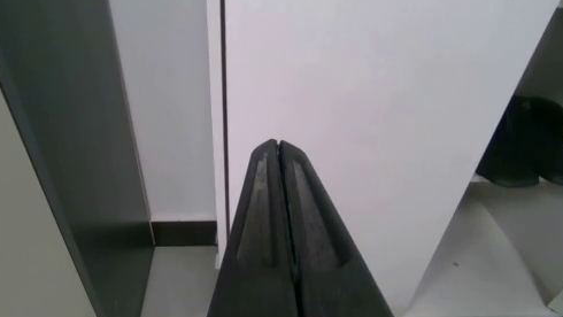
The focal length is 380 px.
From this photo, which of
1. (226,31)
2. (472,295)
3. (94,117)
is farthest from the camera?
(472,295)

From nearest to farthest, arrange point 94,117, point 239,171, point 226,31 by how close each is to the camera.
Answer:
point 226,31 → point 239,171 → point 94,117

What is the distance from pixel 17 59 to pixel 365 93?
269 mm

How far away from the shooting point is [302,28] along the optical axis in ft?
0.85

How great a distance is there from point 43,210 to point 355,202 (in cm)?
29.7

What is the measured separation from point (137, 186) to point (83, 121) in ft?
0.78

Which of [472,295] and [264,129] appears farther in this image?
[472,295]

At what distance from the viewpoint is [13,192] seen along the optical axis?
321 millimetres

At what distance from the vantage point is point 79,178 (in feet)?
1.27

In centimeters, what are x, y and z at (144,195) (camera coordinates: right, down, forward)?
(-24.8, 6.7, 65.6)

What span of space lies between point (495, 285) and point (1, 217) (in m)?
0.64

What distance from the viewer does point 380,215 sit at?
38.3 cm

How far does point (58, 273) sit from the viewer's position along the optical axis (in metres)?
0.40

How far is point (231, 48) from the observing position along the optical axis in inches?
10.31

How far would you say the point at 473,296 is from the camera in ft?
1.81

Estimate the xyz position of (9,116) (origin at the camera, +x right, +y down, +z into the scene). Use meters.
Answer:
(-0.212, -0.033, 0.276)

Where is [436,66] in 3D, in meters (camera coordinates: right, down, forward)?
(0.112, -0.068, 0.291)

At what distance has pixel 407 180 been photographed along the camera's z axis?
0.36 m

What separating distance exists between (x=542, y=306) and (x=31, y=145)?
654 mm

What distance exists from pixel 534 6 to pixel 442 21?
0.06 meters

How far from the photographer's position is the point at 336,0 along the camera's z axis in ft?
0.83

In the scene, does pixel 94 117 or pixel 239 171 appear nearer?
pixel 239 171

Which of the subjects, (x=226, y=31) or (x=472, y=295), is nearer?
(x=226, y=31)
